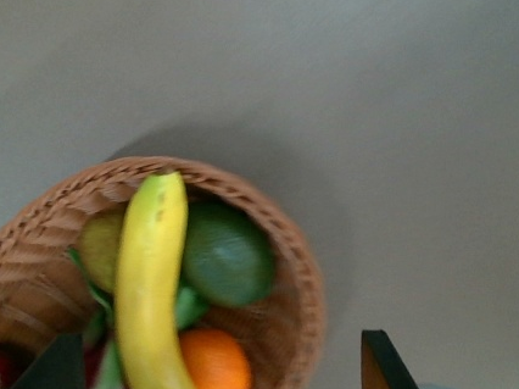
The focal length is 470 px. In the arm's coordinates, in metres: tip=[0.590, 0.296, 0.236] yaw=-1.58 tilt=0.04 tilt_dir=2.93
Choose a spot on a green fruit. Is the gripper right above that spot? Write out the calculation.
Green fruit: at (228, 253)
Spot straight below the gripper: (238, 214)
Gap right in the picture ≈ -0.008 m
Gap up in the picture ≈ -0.024 m
Picture right, in the arm's axes = (cos(yaw), sin(yaw)) = (cos(-1.58), sin(-1.58)) = (-0.009, -1.000)
Picture up, in the arm's axes = (-sin(yaw), cos(yaw)) = (1.000, -0.009)
Move = gap right · picture right + gap up · picture up = -0.008 · (-0.009, -1.000) + (-0.024) · (1.000, -0.009) = (-0.024, 0.008) m
Goal = tip + move = (0.590, 0.296) + (-0.024, 0.008) = (0.566, 0.304) m
Distance to move = √((-0.024)² + 0.008²) = 0.025 m
Lined up (within 0.02 m)? 0.025 ≥ 0.02, so no
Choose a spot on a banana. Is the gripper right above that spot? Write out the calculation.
Banana: at (160, 383)
Spot straight below the gripper: (238, 214)
Gap right in the picture ≈ -0.051 m
Gap up in the picture ≈ -0.100 m
Picture right, in the arm's axes = (cos(yaw), sin(yaw)) = (cos(-1.58), sin(-1.58)) = (-0.009, -1.000)
Picture up, in the arm's axes = (-sin(yaw), cos(yaw)) = (1.000, -0.009)
Move = gap right · picture right + gap up · picture up = -0.051 · (-0.009, -1.000) + (-0.100) · (1.000, -0.009) = (-0.100, 0.052) m
Goal = tip + move = (0.590, 0.296) + (-0.100, 0.052) = (0.490, 0.348) m
Distance to move = √((-0.100)² + 0.052²) = 0.113 m
Lined up (within 0.02 m)? 0.113 ≥ 0.02, so no
